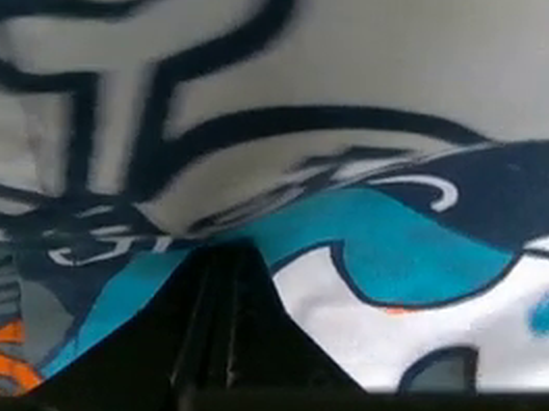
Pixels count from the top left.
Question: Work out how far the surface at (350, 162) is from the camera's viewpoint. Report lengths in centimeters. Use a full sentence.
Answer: The estimated depth of the surface at (350, 162) from the camera is 12.5 cm.

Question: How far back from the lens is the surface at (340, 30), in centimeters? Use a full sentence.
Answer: The camera sees the surface at (340, 30) at a depth of 10.3 cm.

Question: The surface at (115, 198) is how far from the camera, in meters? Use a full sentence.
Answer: Seen from the camera, the surface at (115, 198) lies at a depth of 0.125 m.

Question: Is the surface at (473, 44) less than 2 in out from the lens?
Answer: No

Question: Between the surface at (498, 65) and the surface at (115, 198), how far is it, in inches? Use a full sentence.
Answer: In the real scene, the surface at (115, 198) and the surface at (498, 65) are separated by 2.4 in, point to point.

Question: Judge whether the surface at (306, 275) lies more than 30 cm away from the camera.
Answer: No

